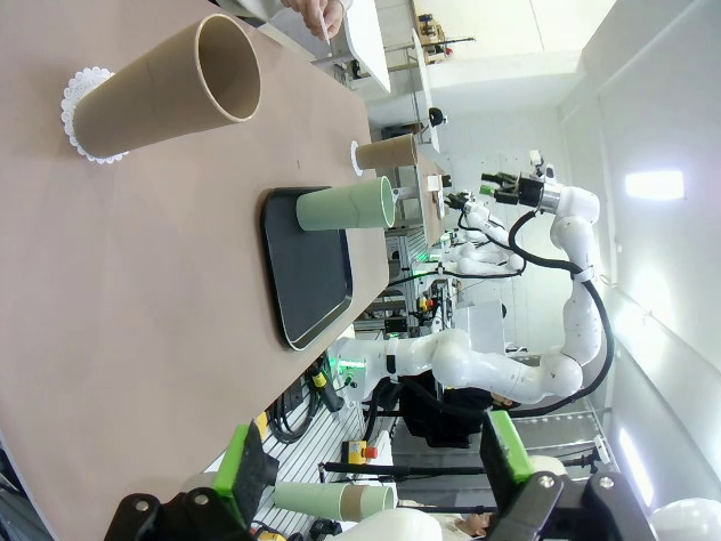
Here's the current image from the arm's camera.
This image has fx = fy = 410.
viewer distance to pixel 574,115:
4.52 m
distant one of pixel 333,424, pixel 553,114:
pixel 553,114
spatial distance pixel 442,148 to pixel 574,115:
1.93 m
pixel 647,363 depth (from camera):
2.96 m
pixel 442,148 distance from viewpoint:
5.62 m
farther from viewpoint pixel 326,134 vs pixel 701,346:
pixel 701,346
direct distance pixel 647,363–pixel 333,424:
3.20 m
